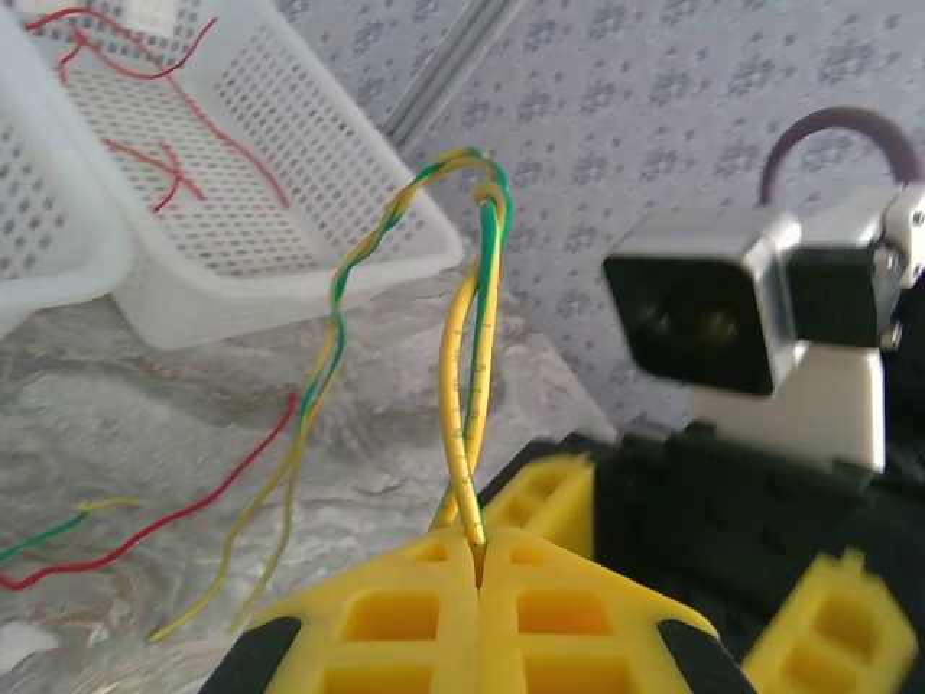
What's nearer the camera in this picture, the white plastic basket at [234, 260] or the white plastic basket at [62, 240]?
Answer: the white plastic basket at [62, 240]
